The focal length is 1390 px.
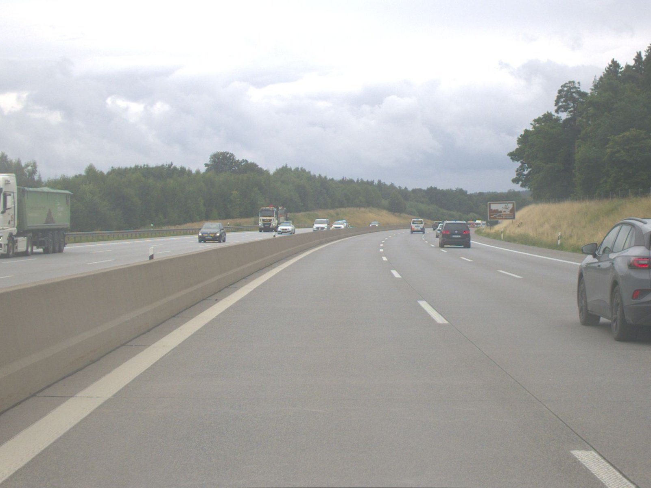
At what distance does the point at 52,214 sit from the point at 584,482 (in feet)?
204

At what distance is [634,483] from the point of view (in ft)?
26.7

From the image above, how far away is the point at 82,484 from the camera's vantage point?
805cm

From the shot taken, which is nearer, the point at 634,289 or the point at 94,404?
the point at 94,404

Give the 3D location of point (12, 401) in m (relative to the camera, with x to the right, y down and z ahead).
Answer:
(-2.43, 1.21, 10.86)

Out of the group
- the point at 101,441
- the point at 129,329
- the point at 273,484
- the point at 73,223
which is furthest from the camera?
the point at 73,223

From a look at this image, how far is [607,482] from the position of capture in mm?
8224

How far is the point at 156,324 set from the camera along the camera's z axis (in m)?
18.7

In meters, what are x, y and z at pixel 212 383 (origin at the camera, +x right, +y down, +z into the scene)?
(-1.05, 1.30, 13.06)

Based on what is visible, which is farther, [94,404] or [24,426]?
[94,404]

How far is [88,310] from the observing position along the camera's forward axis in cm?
1468

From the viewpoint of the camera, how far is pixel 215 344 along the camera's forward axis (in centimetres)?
1701

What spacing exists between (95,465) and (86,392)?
3.77 metres

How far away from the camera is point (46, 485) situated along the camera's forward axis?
8005 millimetres

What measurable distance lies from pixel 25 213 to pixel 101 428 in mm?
54981

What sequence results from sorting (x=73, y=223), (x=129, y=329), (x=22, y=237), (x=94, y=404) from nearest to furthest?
(x=94, y=404), (x=129, y=329), (x=22, y=237), (x=73, y=223)

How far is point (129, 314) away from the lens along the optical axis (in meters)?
17.1

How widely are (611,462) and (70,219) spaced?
65279 mm

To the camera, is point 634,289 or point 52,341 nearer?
point 52,341

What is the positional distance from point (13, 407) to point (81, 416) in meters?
0.54

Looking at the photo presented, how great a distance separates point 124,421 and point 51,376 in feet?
6.45

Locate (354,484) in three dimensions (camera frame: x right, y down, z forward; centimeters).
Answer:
(17, 139, 807)

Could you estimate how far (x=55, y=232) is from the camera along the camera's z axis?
71.0 meters
